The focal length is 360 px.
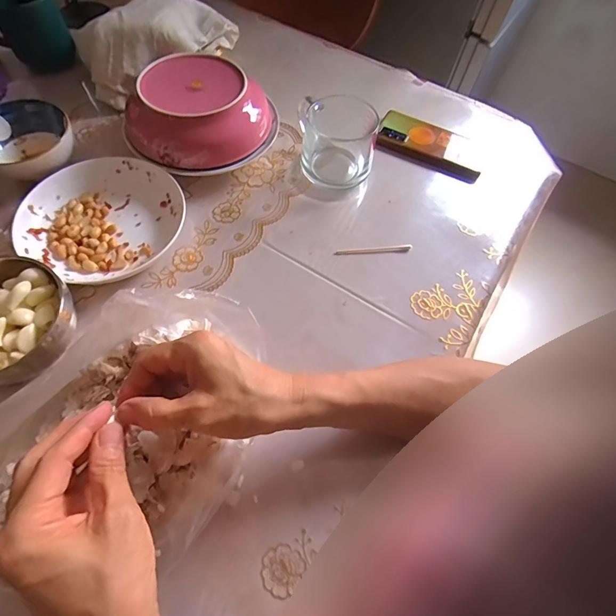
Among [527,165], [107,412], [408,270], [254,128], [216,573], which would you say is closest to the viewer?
[107,412]

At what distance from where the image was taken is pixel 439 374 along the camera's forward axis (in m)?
0.298

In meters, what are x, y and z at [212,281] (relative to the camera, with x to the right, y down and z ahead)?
(-0.107, -0.030, 0.404)

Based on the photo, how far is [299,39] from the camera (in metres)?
0.640

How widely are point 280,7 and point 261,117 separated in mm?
1014

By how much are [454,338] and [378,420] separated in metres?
0.162

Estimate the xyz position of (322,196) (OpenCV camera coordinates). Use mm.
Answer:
(19, -146, 472)

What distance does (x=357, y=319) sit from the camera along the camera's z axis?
1.299 ft

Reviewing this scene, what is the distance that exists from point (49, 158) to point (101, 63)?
0.163m

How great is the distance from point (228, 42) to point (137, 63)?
0.512 feet

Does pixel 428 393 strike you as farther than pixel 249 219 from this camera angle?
No

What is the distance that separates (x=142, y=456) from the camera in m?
0.300

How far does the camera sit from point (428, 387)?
288 mm

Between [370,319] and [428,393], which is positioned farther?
[370,319]

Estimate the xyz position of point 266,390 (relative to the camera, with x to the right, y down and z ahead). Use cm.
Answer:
(-2.8, 5.5, 23.8)

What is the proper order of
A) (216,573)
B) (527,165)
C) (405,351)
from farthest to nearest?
(527,165)
(405,351)
(216,573)

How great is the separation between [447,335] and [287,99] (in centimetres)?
48.3

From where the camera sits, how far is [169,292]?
39.4cm

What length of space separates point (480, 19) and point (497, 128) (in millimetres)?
529

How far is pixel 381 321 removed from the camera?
0.394 meters

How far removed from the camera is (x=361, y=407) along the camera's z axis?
0.264m

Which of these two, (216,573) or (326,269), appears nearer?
(216,573)

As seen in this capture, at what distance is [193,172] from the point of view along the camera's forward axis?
44.8 centimetres
